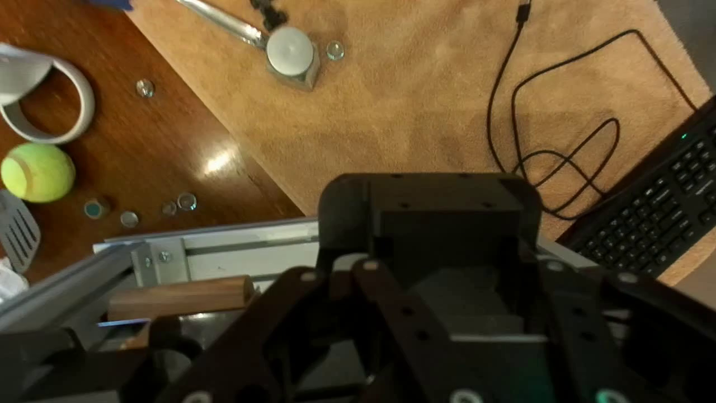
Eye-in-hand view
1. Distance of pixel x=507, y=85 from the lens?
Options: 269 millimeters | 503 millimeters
503 millimeters
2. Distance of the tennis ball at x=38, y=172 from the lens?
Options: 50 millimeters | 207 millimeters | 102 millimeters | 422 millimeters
422 millimeters
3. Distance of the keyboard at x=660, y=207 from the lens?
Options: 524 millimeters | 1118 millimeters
524 millimeters
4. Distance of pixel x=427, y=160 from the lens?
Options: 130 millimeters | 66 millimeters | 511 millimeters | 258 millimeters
511 millimeters
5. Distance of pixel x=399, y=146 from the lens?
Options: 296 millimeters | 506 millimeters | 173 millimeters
506 millimeters
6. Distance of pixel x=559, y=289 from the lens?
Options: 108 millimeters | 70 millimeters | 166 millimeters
108 millimeters
